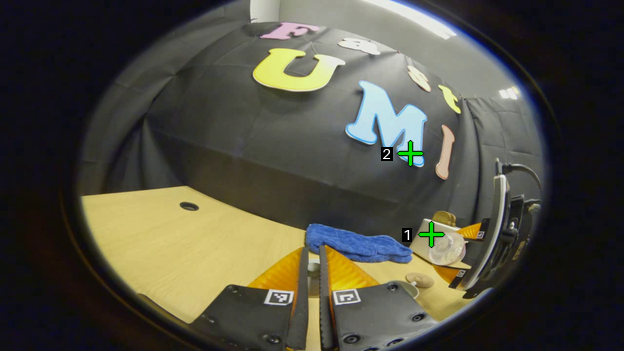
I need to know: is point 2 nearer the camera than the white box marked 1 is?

no

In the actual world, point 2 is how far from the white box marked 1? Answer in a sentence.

The Euclidean distance from point 2 to the white box marked 1 measures 38.0 cm.

